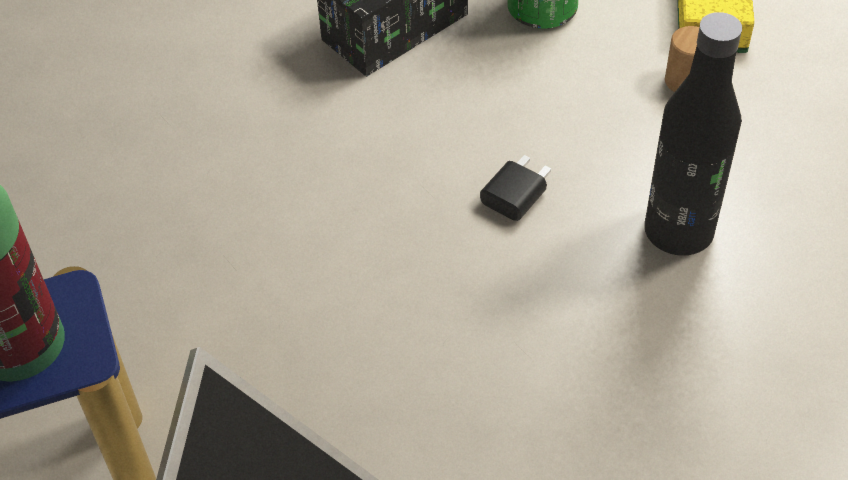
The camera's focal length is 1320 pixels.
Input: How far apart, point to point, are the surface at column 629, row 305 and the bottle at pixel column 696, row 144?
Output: About 15.3 centimeters apart.
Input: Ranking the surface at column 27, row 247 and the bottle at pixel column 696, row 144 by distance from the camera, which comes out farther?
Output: The bottle at pixel column 696, row 144, it's more distant.
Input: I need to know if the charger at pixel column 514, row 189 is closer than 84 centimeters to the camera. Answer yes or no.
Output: No.
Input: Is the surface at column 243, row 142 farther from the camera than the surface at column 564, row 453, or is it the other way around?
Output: The surface at column 243, row 142.
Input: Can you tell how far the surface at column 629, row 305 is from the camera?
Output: Somewhere near 107.8 centimeters.
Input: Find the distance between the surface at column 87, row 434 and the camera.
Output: It's about 101.5 centimeters away.
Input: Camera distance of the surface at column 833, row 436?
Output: It's 99.8 centimeters away.
